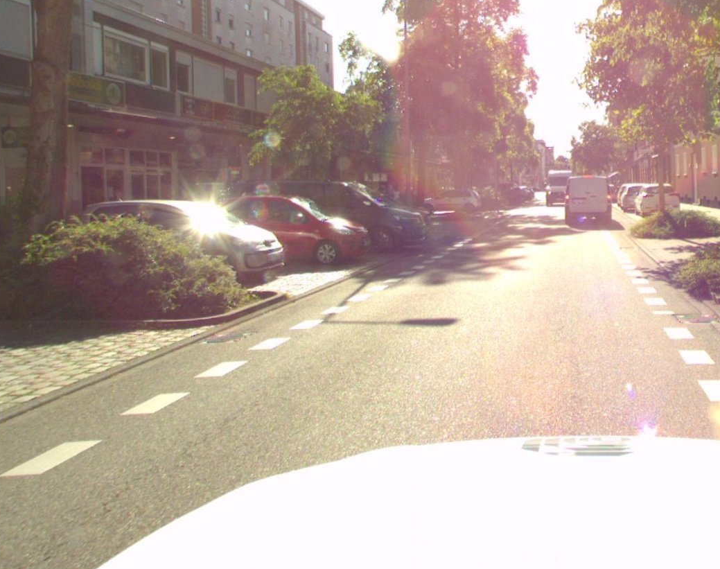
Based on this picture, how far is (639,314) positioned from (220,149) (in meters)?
21.7

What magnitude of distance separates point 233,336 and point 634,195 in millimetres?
28852

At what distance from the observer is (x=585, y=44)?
1862 centimetres

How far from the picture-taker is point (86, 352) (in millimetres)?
8220

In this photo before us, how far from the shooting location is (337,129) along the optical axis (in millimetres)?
21558

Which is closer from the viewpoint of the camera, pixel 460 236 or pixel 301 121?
pixel 301 121

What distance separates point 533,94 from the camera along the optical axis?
67.6 meters

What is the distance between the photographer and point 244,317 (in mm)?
9774

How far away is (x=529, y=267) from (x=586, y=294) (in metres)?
3.59

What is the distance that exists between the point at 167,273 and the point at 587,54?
11369mm

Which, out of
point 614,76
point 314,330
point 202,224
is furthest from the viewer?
point 614,76

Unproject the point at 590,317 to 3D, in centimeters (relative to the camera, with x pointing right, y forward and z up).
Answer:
(259, 741, -42)

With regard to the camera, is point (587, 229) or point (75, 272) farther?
point (587, 229)

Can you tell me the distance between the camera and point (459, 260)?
49.2 feet

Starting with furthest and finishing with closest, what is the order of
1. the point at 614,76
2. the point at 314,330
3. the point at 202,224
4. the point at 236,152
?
the point at 236,152
the point at 614,76
the point at 202,224
the point at 314,330

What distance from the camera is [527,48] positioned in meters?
41.7

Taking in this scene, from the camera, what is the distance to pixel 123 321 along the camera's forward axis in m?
9.72

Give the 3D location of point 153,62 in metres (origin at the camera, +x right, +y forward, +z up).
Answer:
(-6.83, 25.75, 7.70)

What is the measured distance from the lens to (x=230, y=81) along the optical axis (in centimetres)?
3010

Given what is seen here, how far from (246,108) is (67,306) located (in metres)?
22.2

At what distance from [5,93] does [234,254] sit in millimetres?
9693

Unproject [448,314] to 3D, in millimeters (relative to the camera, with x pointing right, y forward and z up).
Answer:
(1091, 8318, -377)
